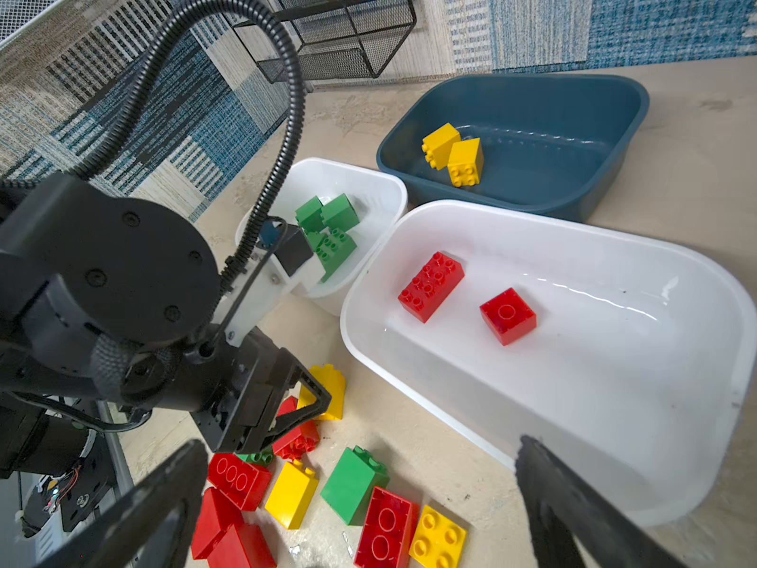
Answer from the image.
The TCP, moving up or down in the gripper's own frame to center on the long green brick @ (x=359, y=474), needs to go 150mm down.
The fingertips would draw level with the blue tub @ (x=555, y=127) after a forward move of 325mm.
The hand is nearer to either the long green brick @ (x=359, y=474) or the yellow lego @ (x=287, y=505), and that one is the long green brick.
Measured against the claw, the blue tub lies right.
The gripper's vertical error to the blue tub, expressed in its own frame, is 69mm up.
